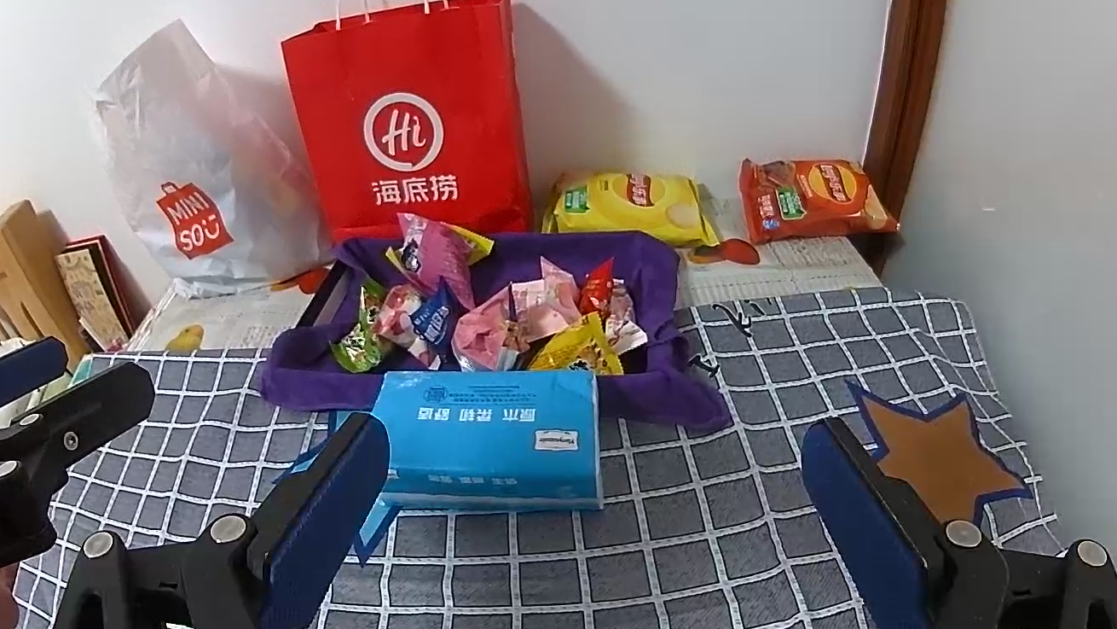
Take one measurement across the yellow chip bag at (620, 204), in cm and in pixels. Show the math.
Actual size ~ 16.4 cm
Edges: (555, 197), (702, 214)
Size in the image = sqrt((702 - 555)**2 + (214 - 197)**2) = 148 px
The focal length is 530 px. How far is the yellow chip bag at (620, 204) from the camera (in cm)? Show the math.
Depth = focal length * actual size / size in the image = 530 * 16.4 / 148 = 58.7 cm
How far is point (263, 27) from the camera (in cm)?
47.5
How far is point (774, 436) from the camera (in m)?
0.365
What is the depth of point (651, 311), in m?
0.434
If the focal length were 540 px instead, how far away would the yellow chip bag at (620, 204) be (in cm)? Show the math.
Depth = focal length * actual size / size in the image = 540 * 16.4 / 148 = 59.8 cm
